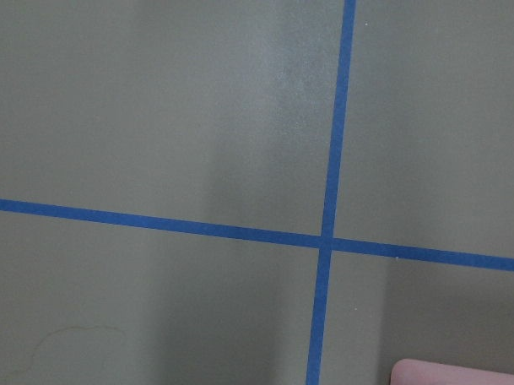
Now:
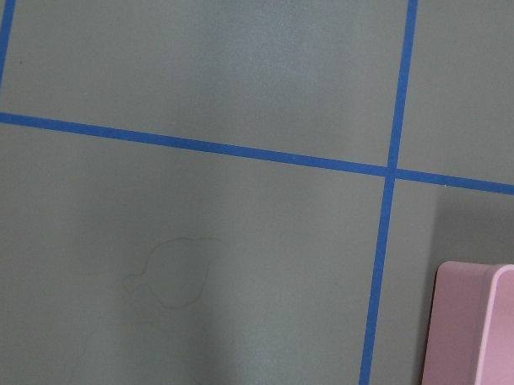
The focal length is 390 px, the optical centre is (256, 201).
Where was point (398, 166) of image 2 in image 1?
[335, 235]
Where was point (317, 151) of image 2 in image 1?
[235, 219]
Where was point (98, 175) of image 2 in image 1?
out of view
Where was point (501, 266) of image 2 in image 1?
out of view
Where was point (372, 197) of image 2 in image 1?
[303, 275]
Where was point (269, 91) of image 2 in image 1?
[180, 151]
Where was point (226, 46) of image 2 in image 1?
[133, 104]
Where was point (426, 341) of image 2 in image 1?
out of view
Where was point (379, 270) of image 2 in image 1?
[314, 369]
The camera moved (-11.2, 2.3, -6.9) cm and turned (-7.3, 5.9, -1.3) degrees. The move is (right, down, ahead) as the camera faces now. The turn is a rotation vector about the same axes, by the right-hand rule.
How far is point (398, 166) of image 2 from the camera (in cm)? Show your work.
Match in image 1: (335, 235)
Lens distortion: small
Without the rotation = (335, 235) rotated by (7.3, -5.9, 1.3) degrees = (293, 186)
Parallax in x = 293 − 398 = -105 px
Pixels from centre = 293 − 256 = 37 px
Depth = (focal length × move right − pixels from centre × move ahead) / parallax = (390 × (-11.2) − 37 × (-6.9)) / (-105) = (-4368 − (-255.3)) / (-105) = -4112.7 / (-105) = 39.2 cm
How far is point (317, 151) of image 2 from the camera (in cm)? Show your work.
Match in image 1: (235, 219)
Lens distortion: small
Without the rotation = (235, 219) rotated by (7.3, -5.9, 1.3) degrees = (194, 168)
Parallax in x = 194 − 317 = -123 px
Pixels from centre = 194 − 256 = -62 px
Depth = (focal length × move right − pixels from centre × move ahead) / parallax = (390 × (-11.2) − (-62) × (-6.9)) / (-123) = (-4368 − 427.8) / (-123) = -4795.8 / (-123) = 39.0 cm
